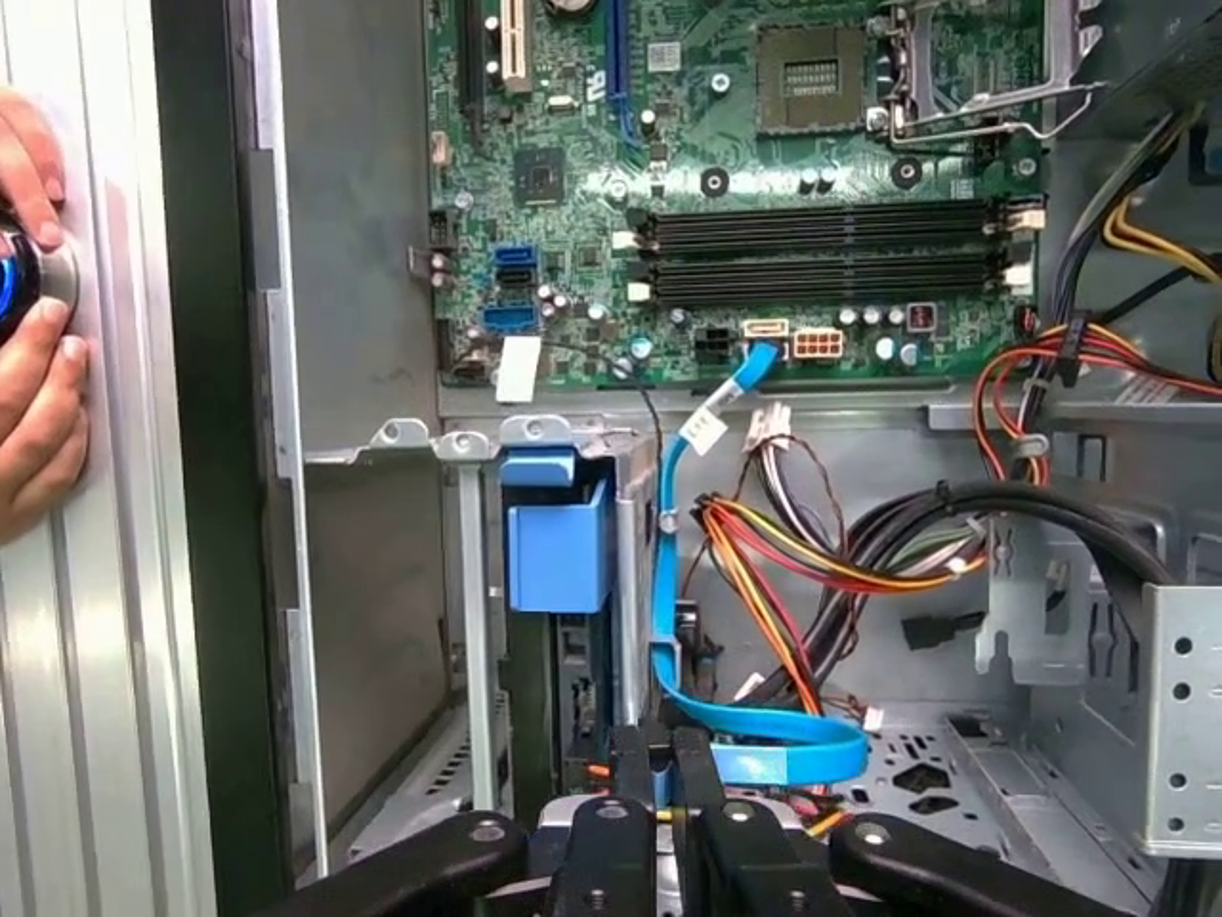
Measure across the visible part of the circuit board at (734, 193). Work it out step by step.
Real span ~ 24.3 cm
Endpoints: (432, 193), (1039, 193)
Span in pixels = 1039 - 432 = 607 px
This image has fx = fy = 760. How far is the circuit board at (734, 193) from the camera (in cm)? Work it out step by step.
Depth = focal length * real span / span in pixels = 760 * 24.3 / 607 = 30.4 cm
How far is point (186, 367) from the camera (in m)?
0.17
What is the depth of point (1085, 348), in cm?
25.6
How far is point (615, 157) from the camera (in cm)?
31.0
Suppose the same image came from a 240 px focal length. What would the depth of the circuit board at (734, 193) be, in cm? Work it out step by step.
Depth = focal length * real span / span in pixels = 240 * 24.3 / 607 = 9.6 cm
